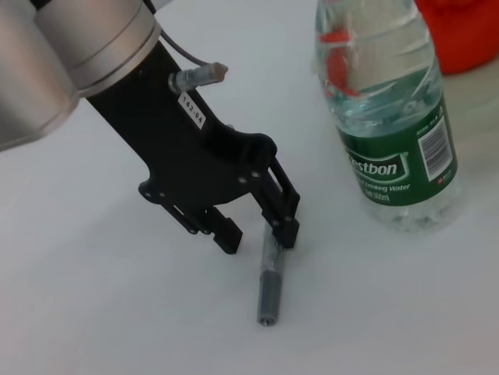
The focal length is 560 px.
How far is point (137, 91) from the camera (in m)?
0.252
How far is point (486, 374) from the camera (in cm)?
25.8
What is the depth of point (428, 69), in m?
0.260
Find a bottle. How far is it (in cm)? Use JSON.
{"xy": [377, 64], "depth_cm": 25.5}
